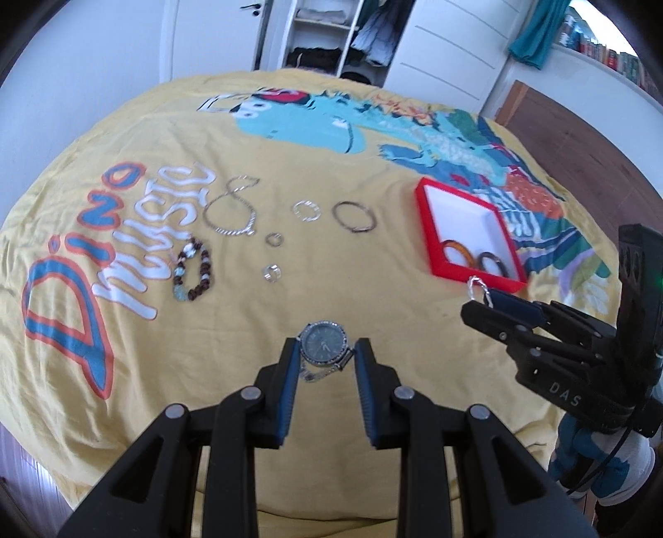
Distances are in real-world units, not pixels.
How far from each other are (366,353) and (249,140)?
0.503 metres

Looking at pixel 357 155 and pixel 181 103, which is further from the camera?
pixel 181 103

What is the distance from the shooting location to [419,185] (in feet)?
1.432

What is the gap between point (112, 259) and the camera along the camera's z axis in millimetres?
227

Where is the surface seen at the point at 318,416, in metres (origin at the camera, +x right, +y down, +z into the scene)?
(-0.009, 0.127, 0.210)

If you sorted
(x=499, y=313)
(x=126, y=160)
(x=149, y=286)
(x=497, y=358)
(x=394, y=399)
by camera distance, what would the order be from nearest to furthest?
(x=394, y=399) → (x=499, y=313) → (x=149, y=286) → (x=497, y=358) → (x=126, y=160)

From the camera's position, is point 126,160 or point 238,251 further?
point 126,160

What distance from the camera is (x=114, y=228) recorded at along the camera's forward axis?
10.03 inches

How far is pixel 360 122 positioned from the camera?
0.635m

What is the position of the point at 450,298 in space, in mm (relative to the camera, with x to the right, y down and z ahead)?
(173, 27, 332)

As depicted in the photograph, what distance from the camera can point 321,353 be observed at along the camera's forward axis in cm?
11.8

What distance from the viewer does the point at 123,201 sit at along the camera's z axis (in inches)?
11.30

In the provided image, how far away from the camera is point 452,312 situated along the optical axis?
1.048 feet

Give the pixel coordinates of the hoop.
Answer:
(476, 288)

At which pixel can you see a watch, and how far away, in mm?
(323,346), 120 mm

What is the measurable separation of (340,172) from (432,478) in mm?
469

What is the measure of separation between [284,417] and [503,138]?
4.282 feet

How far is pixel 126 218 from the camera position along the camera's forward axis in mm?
272

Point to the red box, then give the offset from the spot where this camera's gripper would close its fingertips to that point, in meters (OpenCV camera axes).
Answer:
(427,232), offset (0.161, -0.111, 0.258)

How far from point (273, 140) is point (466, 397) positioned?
0.559m
